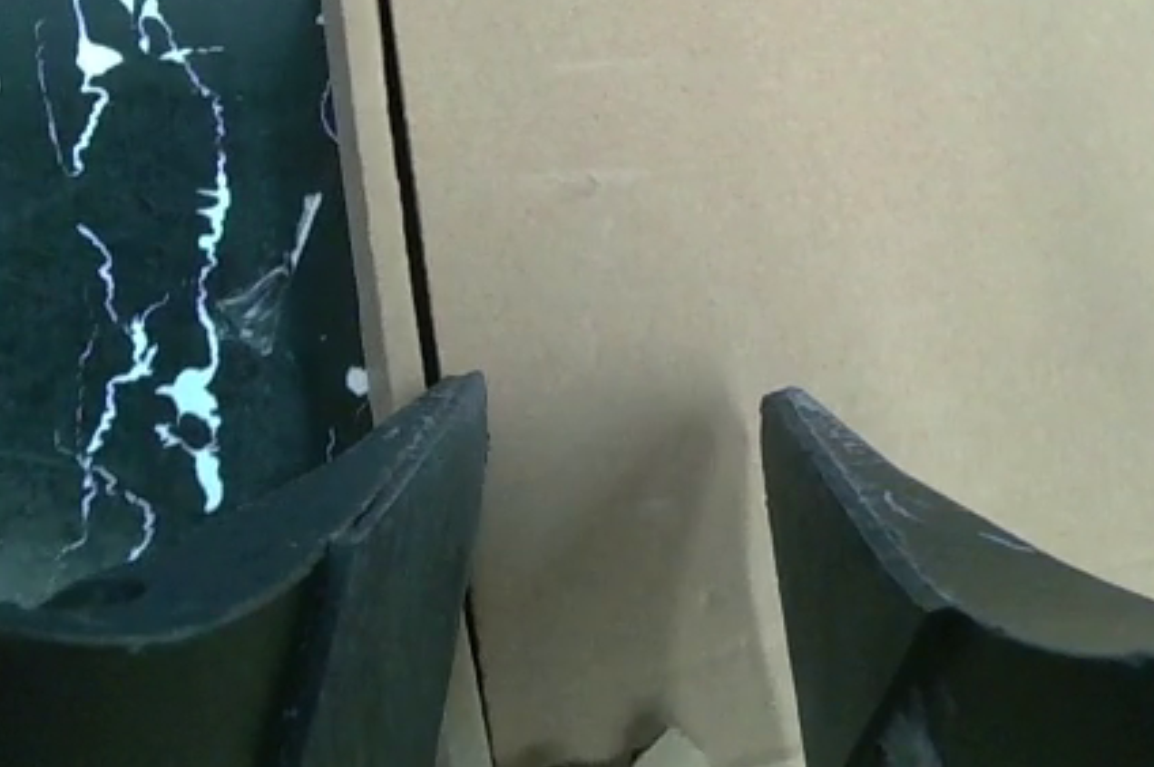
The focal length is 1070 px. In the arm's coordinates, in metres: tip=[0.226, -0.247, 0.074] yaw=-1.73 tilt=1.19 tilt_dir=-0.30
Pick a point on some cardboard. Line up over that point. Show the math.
Cardboard: pixel (1024, 110)
Spot straight below the gripper: (601, 420)
Error right in the picture: about 0.080 m
Error up in the picture: about 0.062 m
Picture right, in the arm's axes = (cos(yaw), sin(yaw)) = (cos(-1.73), sin(-1.73)) = (-0.159, -0.987)
Picture up, in the arm's axes = (-sin(yaw), cos(yaw)) = (0.987, -0.159)
Move = error right * picture right + error up * picture up = 0.080 * (-0.159, -0.987) + 0.062 * (0.987, -0.159) = (0.048, -0.089) m
Target = tip + move = (0.226, -0.247) + (0.048, -0.089) = (0.274, -0.336) m
Distance to move = sqrt(0.048^2 + (-0.089)^2) = 0.101 m
Lined up already (within 0.02 m)? 0.101 >= 0.02, so no
